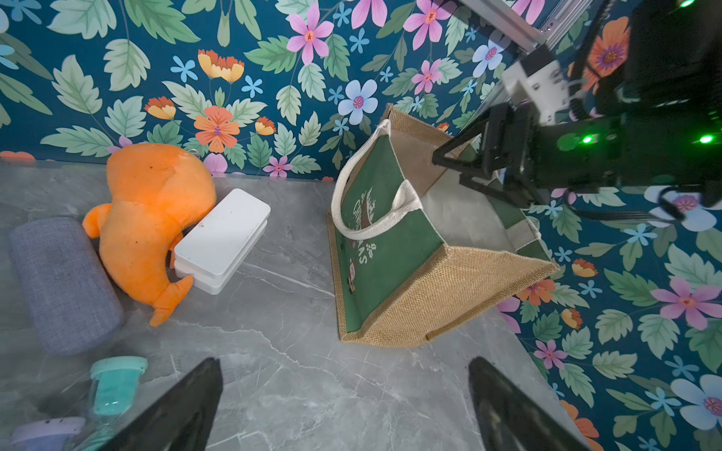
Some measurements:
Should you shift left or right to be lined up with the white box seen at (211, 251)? left
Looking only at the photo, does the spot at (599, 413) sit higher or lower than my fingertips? Lower.
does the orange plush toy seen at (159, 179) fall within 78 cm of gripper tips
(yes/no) Yes.
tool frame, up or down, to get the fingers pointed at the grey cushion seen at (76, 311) down
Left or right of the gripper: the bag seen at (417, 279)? right
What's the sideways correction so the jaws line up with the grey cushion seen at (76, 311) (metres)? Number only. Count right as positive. -0.268
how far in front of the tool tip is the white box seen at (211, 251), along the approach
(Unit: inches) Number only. 8.5
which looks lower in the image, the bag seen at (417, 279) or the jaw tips The jaw tips.
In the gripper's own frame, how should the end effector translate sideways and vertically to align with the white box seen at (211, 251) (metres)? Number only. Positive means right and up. (-0.176, -0.086)
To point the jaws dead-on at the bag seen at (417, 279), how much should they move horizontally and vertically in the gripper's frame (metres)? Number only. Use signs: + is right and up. (0.071, -0.077)
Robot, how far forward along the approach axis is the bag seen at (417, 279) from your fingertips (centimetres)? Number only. 14.9
